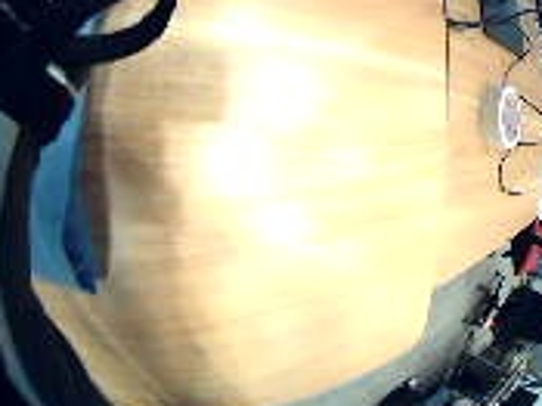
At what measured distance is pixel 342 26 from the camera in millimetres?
150

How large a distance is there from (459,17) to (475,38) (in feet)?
0.25

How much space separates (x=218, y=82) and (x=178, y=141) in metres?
0.05

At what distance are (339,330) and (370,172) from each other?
0.18 metres

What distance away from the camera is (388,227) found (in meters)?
0.23

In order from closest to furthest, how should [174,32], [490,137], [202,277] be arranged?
[174,32] → [202,277] → [490,137]

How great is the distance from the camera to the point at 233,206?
177mm

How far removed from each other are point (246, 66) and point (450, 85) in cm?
32.5

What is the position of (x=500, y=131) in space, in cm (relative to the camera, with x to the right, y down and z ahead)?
(38.0, -9.9, 26.8)

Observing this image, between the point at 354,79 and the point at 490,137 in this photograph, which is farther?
the point at 490,137

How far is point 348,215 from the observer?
0.21 metres

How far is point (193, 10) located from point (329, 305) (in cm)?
27.1

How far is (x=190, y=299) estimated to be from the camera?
193 mm

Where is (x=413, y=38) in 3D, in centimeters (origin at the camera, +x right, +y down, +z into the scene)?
(13.4, -15.9, 16.7)

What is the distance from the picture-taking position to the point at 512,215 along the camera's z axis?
1.391 feet

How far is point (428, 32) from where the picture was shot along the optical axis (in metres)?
0.17

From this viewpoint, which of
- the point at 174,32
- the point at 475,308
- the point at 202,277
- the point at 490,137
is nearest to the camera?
the point at 174,32

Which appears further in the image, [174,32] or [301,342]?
[301,342]

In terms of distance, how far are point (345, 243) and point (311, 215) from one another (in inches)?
1.88

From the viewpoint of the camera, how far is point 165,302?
18.9cm

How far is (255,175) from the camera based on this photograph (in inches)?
6.81

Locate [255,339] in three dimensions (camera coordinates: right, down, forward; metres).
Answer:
(-0.020, 0.128, 0.222)

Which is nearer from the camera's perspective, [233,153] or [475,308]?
[233,153]
